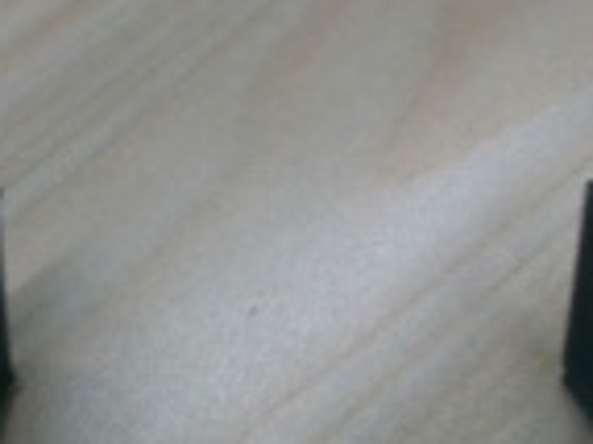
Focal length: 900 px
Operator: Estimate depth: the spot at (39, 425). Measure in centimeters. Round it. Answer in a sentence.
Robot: From where the picture was taken, the spot at (39, 425) is about 10 cm away.
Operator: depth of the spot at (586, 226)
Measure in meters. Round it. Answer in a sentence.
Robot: The distance from the camera to the spot at (586, 226) is 0.09 m.
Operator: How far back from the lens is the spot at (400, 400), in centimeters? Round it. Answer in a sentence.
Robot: The range from the camera to the spot at (400, 400) is 11 cm.
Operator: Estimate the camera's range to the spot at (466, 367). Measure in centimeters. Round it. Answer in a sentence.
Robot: The spot at (466, 367) has a depth from the camera of 11 cm.
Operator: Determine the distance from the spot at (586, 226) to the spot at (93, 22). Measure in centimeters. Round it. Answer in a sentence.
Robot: From the spot at (586, 226) to the spot at (93, 22) it is 8 cm.
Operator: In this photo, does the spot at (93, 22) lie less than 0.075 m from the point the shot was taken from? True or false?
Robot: false
